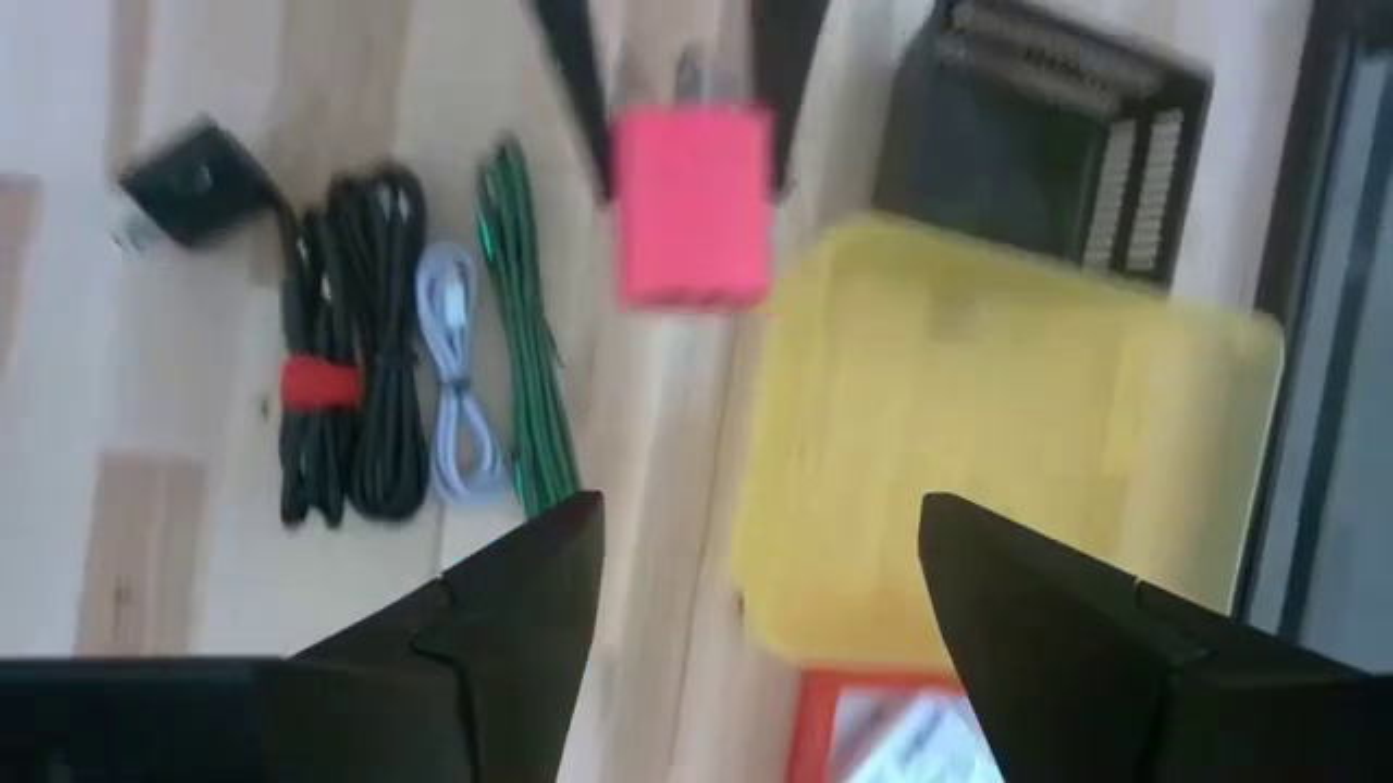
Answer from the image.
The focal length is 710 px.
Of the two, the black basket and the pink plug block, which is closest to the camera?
pink plug block
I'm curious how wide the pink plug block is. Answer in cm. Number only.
3.2
